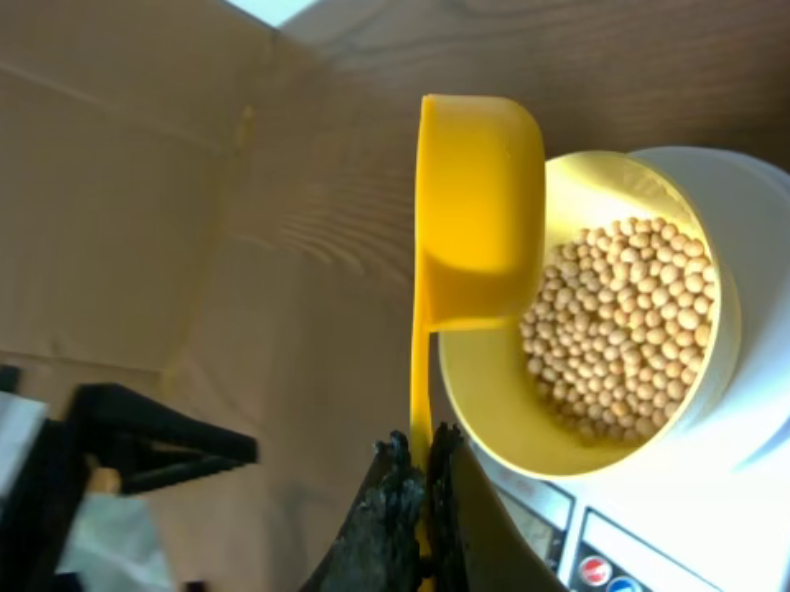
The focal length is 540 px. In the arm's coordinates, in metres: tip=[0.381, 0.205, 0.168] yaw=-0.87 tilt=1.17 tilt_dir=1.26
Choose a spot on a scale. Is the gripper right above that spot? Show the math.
Scale: at (693, 523)
Going straight down, the gripper lands at: (757, 524)
Offset right in the picture ~ -0.022 m
Offset up in the picture ~ 0.002 m
Picture right, in the arm's axes = (cos(yaw), sin(yaw)) = (cos(-0.87), sin(-0.87)) = (0.645, -0.764)
Picture up, in the arm's axes = (-sin(yaw), cos(yaw)) = (0.764, 0.645)
Move = offset right * picture right + offset up * picture up = -0.022 * (0.645, -0.764) + 0.002 * (0.764, 0.645) = (-0.013, 0.018) m
Goal = tip + move = (0.381, 0.205) + (-0.013, 0.018) = (0.368, 0.223) m
Distance to move = sqrt((-0.013)**2 + 0.018**2) = 0.022 m
Lined up (within 0.02 m)? 0.022 >= 0.02, so no
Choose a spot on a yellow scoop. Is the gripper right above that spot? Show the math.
Yellow scoop: at (481, 150)
Going straight down, the gripper lands at: (757, 524)
Offset right in the picture ~ 0.019 m (measured in the arm's xy plane; from this camera angle, the point appears left of the landing spot)
Offset up in the picture ~ 0.068 m
Picture right, in the arm's axes = (cos(yaw), sin(yaw)) = (cos(-0.87), sin(-0.87)) = (0.645, -0.764)
Picture up, in the arm's axes = (-sin(yaw), cos(yaw)) = (0.764, 0.645)
Move = offset right * picture right + offset up * picture up = 0.019 * (0.645, -0.764) + 0.068 * (0.764, 0.645) = (0.064, 0.029) m
Goal = tip + move = (0.381, 0.205) + (0.064, 0.029) = (0.445, 0.234) m
Distance to move = sqrt(0.064**2 + 0.029**2) = 0.070 m
Lined up (within 0.02 m)? 0.070 >= 0.02, so no
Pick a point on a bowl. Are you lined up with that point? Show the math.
Bowl: at (604, 188)
Going straight down, the gripper lands at: (757, 524)
Offset right in the picture ~ -0.002 m
Offset up in the picture ~ 0.116 m
Picture right, in the arm's axes = (cos(yaw), sin(yaw)) = (cos(-0.87), sin(-0.87)) = (0.645, -0.764)
Picture up, in the arm's axes = (-sin(yaw), cos(yaw)) = (0.764, 0.645)
Move = offset right * picture right + offset up * picture up = -0.002 * (0.645, -0.764) + 0.116 * (0.764, 0.645) = (0.087, 0.076) m
Goal = tip + move = (0.381, 0.205) + (0.087, 0.076) = (0.468, 0.281) m
Distance to move = sqrt(0.087**2 + 0.076**2) = 0.116 m
Lined up (within 0.02 m)? 0.116 >= 0.02, so no
